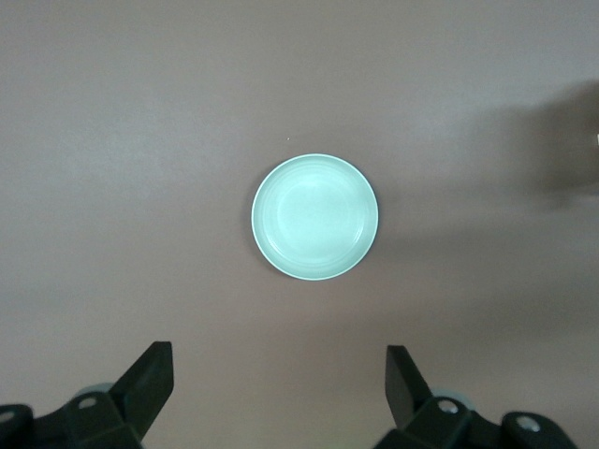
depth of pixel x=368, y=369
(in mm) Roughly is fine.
571
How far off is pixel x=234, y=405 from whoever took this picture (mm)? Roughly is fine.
576
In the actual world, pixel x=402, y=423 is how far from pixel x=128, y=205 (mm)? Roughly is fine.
519
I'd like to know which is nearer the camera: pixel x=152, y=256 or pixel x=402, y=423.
pixel x=402, y=423
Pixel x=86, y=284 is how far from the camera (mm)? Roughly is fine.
549
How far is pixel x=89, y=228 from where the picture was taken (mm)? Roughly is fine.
538
